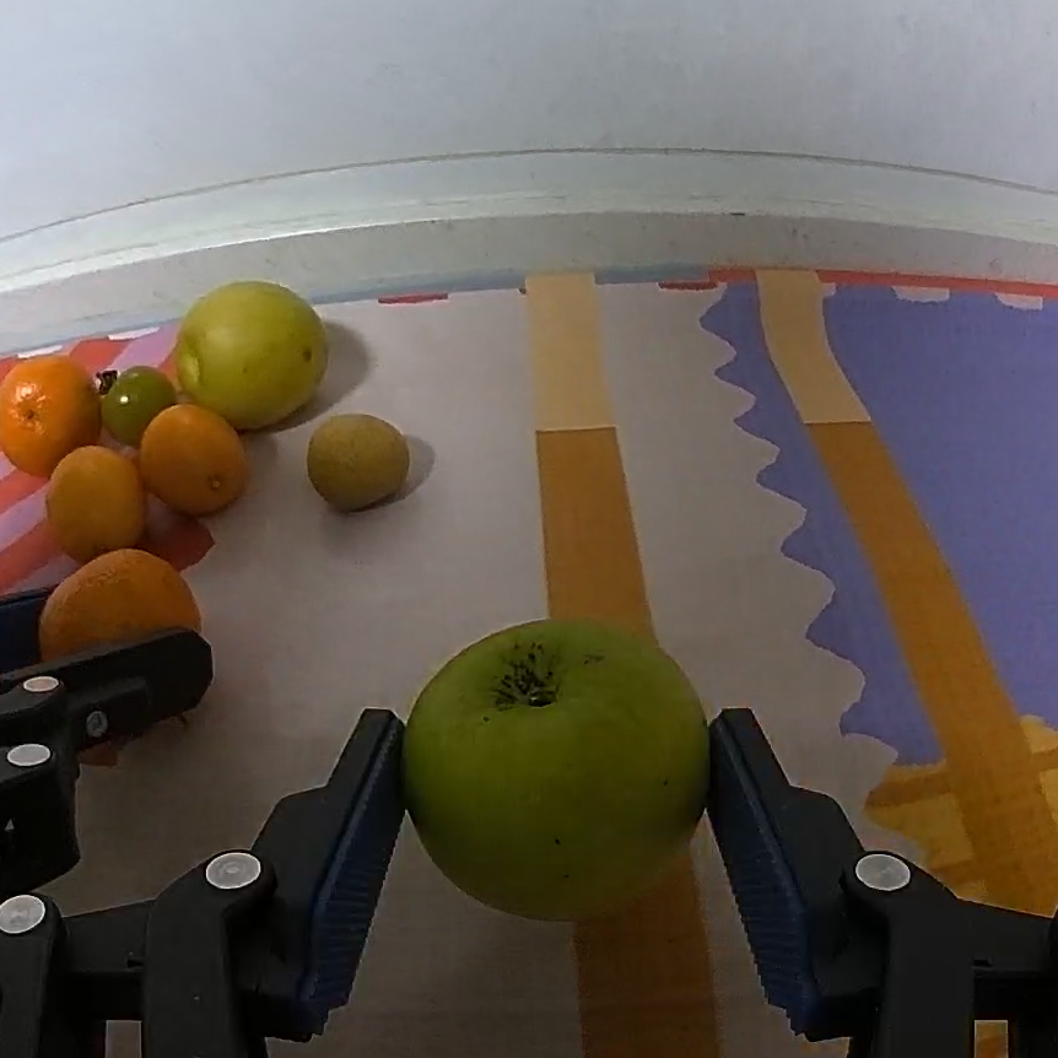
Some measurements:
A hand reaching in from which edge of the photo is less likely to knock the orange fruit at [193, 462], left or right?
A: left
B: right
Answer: B
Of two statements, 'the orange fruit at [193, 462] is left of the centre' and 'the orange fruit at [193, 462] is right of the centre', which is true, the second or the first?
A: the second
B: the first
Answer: B
